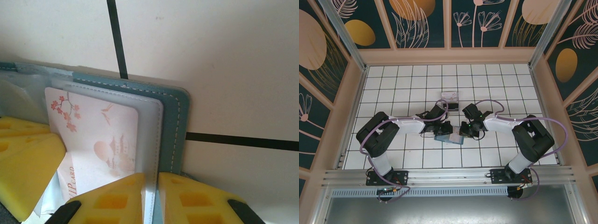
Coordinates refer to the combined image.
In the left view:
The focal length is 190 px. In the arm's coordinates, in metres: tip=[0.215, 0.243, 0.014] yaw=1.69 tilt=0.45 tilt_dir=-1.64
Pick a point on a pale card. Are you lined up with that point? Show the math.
Pale card: at (93, 140)
Spot straight below the gripper: (153, 182)
Error right in the image ≈ -0.032 m
Error up in the image ≈ 0.018 m
Image right, in the arm's axes = (cos(yaw), sin(yaw)) = (cos(1.69), sin(1.69)) = (-0.119, 0.993)
Image up, in the arm's axes = (-sin(yaw), cos(yaw)) = (-0.993, -0.119)
Move = error right × image right + error up × image up = -0.032 × (-0.119, 0.993) + 0.018 × (-0.993, -0.119) = (-0.014, -0.034) m
Target = tip + move = (0.215, 0.243) + (-0.014, -0.034) = (0.201, 0.209) m
Distance to move = √((-0.014)² + (-0.034)²) = 0.037 m
Lined up (within 0.02 m)? 0.037 ≥ 0.02, so no
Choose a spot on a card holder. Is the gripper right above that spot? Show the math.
Card holder: at (177, 121)
Spot straight below the gripper: (153, 182)
Error right in the image ≈ 0.011 m
Error up in the image ≈ 0.035 m
Image right, in the arm's axes = (cos(yaw), sin(yaw)) = (cos(1.69), sin(1.69)) = (-0.119, 0.993)
Image up, in the arm's axes = (-sin(yaw), cos(yaw)) = (-0.993, -0.119)
Move = error right × image right + error up × image up = 0.011 × (-0.119, 0.993) + 0.035 × (-0.993, -0.119) = (-0.036, 0.007) m
Target = tip + move = (0.215, 0.243) + (-0.036, 0.007) = (0.179, 0.250) m
Distance to move = √((-0.036)² + 0.007²) = 0.037 m
Lined up (within 0.02 m)? 0.037 ≥ 0.02, so no
